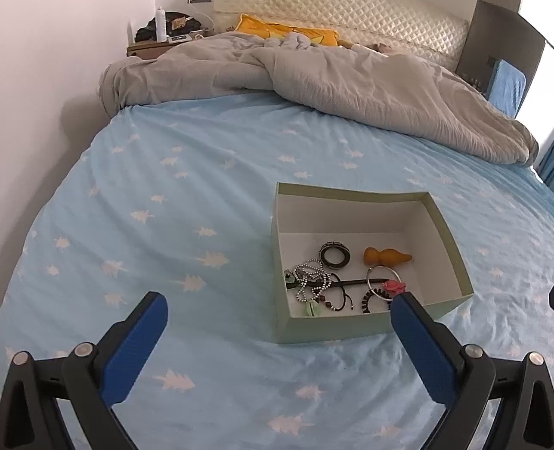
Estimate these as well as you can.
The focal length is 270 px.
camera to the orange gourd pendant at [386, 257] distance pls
38.4 centimetres.

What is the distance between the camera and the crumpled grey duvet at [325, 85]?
64.6 centimetres.

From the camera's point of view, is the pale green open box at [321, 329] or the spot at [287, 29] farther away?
The spot at [287, 29].

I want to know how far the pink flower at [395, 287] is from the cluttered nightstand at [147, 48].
159.4 centimetres.

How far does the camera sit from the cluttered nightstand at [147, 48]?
111.0 centimetres.

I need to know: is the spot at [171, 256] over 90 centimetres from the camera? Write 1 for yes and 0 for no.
0

